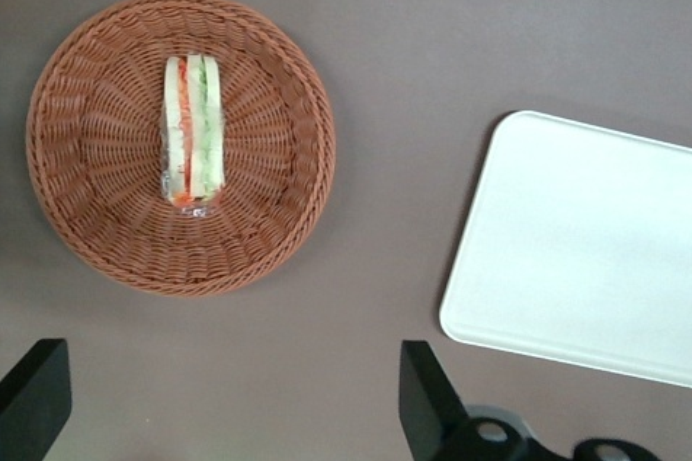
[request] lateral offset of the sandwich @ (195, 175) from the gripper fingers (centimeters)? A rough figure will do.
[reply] left: 7
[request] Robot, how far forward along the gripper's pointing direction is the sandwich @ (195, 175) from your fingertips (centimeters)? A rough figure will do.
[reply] 38
